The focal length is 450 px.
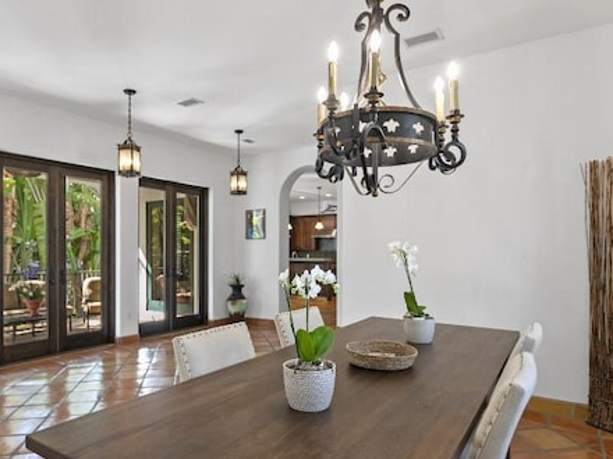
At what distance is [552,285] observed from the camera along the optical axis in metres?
3.36

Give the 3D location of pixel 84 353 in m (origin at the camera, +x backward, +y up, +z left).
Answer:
(-5.10, -1.46, 2.59)

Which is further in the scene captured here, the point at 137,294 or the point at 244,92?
the point at 137,294

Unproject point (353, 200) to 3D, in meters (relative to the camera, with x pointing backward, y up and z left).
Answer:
(-4.34, 0.27, -0.44)

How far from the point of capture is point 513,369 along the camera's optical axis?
1427 mm

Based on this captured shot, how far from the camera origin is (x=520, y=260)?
3.49 metres

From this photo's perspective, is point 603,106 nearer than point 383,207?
Yes

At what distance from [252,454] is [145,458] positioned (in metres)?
0.26

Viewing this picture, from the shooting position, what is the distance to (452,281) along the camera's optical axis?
3.77m

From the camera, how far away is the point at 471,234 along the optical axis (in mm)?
3709

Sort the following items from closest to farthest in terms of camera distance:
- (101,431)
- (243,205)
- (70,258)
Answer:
1. (101,431)
2. (70,258)
3. (243,205)

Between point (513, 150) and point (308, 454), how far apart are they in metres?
3.16

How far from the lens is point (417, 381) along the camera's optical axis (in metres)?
1.73

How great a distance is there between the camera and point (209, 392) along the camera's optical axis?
1.57 meters

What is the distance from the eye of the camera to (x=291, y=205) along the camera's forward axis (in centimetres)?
1427

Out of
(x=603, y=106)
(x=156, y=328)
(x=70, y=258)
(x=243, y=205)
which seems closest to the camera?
(x=603, y=106)

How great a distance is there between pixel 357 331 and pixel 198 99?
3.18 m

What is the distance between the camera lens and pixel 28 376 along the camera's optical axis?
4210 millimetres

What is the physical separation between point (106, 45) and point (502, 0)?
2791mm

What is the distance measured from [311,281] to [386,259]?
2.72m

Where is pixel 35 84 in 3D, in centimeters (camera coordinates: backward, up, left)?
(-423, 136, 255)

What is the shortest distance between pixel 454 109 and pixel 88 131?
4.71 meters

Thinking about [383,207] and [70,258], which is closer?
[383,207]
